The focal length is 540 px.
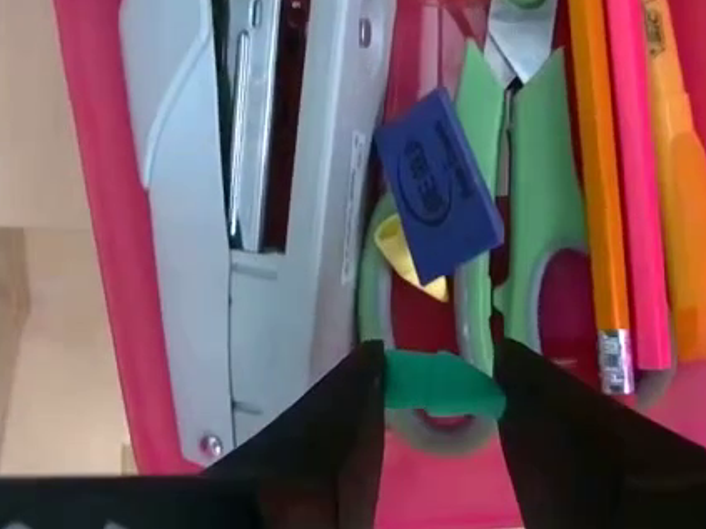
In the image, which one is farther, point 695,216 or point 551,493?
point 695,216

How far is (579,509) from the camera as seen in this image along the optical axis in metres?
0.07

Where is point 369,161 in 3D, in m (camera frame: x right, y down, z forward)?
(0.004, -0.025, 0.129)

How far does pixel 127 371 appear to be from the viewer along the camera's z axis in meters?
0.13

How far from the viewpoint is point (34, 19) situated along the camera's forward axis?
0.16 metres

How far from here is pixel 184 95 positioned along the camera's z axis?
0.12 meters

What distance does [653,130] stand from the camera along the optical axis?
0.384 feet

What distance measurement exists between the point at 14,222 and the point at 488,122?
0.461 ft

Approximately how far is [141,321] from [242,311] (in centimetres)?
2.5

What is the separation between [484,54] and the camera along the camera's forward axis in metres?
0.13

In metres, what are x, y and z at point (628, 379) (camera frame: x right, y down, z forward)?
(0.062, 0.026, 0.116)

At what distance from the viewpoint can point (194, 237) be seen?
4.94 inches

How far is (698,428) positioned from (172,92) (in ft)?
0.49

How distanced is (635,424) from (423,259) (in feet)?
0.19

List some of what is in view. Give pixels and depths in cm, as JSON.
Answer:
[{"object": "grey stapler", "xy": [259, 186], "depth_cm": 12.2}, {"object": "orange pencil", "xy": [596, 152], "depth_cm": 11.6}, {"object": "blue eraser", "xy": [438, 181], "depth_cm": 11.7}]

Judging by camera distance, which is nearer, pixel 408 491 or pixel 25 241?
pixel 408 491

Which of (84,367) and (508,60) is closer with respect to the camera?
(508,60)

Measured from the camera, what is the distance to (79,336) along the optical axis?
0.542 ft
